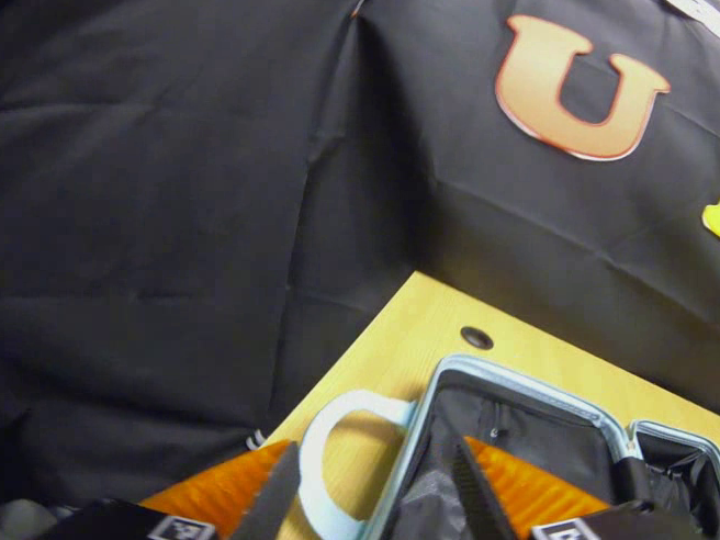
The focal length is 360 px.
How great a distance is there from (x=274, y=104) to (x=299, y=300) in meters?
0.417

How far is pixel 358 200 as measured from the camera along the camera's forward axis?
2.014 ft

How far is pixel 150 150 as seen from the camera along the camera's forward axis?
410 millimetres

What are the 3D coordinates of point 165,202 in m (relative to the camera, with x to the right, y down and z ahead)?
(-0.290, -0.120, 0.458)

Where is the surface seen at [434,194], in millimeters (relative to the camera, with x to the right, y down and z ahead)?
(121, -145, 567)

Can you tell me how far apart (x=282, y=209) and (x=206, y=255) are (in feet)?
0.510

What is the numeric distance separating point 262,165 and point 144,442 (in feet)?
2.150

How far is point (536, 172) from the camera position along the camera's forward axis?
1.633ft

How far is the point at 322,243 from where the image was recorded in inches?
25.61

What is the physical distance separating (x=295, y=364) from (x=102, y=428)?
0.461 meters

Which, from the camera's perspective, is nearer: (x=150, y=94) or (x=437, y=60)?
(x=150, y=94)

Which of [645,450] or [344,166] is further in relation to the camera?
[344,166]

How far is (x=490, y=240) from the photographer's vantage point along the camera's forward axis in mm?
552

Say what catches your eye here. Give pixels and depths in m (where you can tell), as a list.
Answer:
- wooden table [446, 330]: 0.439 m
- small light-blue suitcase [391, 472]

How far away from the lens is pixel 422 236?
599mm

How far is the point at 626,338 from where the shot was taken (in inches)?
19.38

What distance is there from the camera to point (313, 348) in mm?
726

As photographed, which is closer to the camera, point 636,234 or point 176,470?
point 636,234
